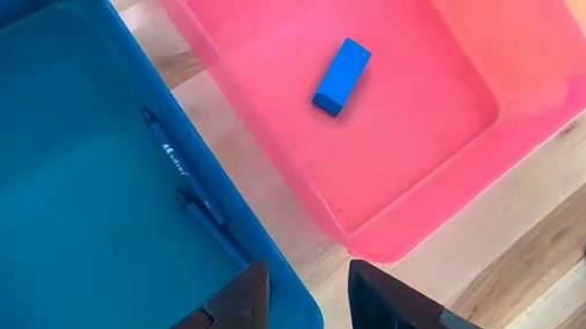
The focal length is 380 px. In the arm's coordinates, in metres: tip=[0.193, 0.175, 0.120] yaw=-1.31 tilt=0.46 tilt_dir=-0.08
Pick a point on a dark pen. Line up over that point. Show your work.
Dark pen: at (196, 184)
Spot straight below the gripper: (279, 266)
Offset right in the image ≈ -0.041 m
Offset up in the image ≈ 0.046 m
Image right, in the arm's axes = (cos(yaw), sin(yaw)) = (cos(-1.31), sin(-1.31)) = (0.258, -0.966)
Image up, in the arm's axes = (-sin(yaw), cos(yaw)) = (0.966, 0.258)
Move = offset right × image right + offset up × image up = -0.041 × (0.258, -0.966) + 0.046 × (0.966, 0.258) = (0.034, 0.051) m
Goal = tip + move = (0.193, 0.175) + (0.034, 0.051) = (0.227, 0.226) m
Length of the move = √(0.034² + 0.051²) = 0.061 m
Already lined up (within 0.02 m)? 0.061 ≥ 0.02, so no
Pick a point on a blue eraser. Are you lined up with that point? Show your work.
Blue eraser: at (342, 77)
Spot straight below the gripper: (279, 266)
Offset right in the image ≈ 0.051 m
Offset up in the image ≈ 0.120 m
Image right, in the arm's axes = (cos(yaw), sin(yaw)) = (cos(-1.31), sin(-1.31)) = (0.258, -0.966)
Image up, in the arm's axes = (-sin(yaw), cos(yaw)) = (0.966, 0.258)
Move = offset right × image right + offset up × image up = 0.051 × (0.258, -0.966) + 0.120 × (0.966, 0.258) = (0.129, -0.018) m
Goal = tip + move = (0.193, 0.175) + (0.129, -0.018) = (0.322, 0.157) m
Length of the move = √(0.129² + (-0.018)²) = 0.130 m
Lined up (within 0.02 m)? 0.130 ≥ 0.02, so no
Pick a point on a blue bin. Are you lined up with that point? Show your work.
Blue bin: at (43, 246)
Spot straight below the gripper: (279, 266)
Offset right in the image ≈ -0.129 m
Offset up in the image ≈ 0.009 m
Image right, in the arm's axes = (cos(yaw), sin(yaw)) = (cos(-1.31), sin(-1.31)) = (0.258, -0.966)
Image up, in the arm's axes = (-sin(yaw), cos(yaw)) = (0.966, 0.258)
Move = offset right × image right + offset up × image up = -0.129 × (0.258, -0.966) + 0.009 × (0.966, 0.258) = (-0.025, 0.127) m
Goal = tip + move = (0.193, 0.175) + (-0.025, 0.127) = (0.168, 0.302) m
Length of the move = √((-0.025)² + 0.127²) = 0.129 m
Lined up (within 0.02 m)? 0.129 ≥ 0.02, so no
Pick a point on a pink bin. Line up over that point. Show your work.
Pink bin: at (453, 127)
Spot straight below the gripper: (279, 266)
Offset right in the image ≈ 0.138 m
Offset up in the image ≈ 0.094 m
Image right, in the arm's axes = (cos(yaw), sin(yaw)) = (cos(-1.31), sin(-1.31)) = (0.258, -0.966)
Image up, in the arm's axes = (-sin(yaw), cos(yaw)) = (0.966, 0.258)
Move = offset right × image right + offset up × image up = 0.138 × (0.258, -0.966) + 0.094 × (0.966, 0.258) = (0.126, -0.109) m
Goal = tip + move = (0.193, 0.175) + (0.126, -0.109) = (0.319, 0.066) m
Length of the move = √(0.126² + (-0.109)²) = 0.167 m
Already lined up (within 0.02 m)? 0.167 ≥ 0.02, so no
